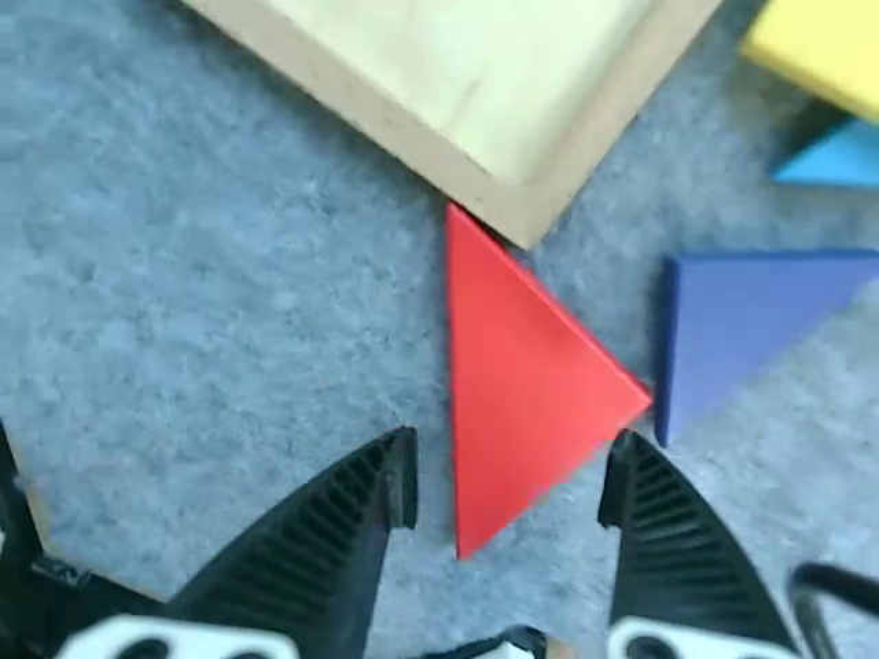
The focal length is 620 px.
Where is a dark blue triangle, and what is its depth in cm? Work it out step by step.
Location: (742, 323)
Edges: (694, 253), (775, 355)
Size in pixels = sqrt((775 - 694)^2 + (355 - 253)^2) = 130 px
Actual size ≈ 3.3 cm
Distance from the camera = focal length * actual size / size in pixels = 620 * 3.3 / 130 = 15.7 cm
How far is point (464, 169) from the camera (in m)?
0.140
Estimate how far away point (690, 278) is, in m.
0.146
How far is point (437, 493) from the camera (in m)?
0.175
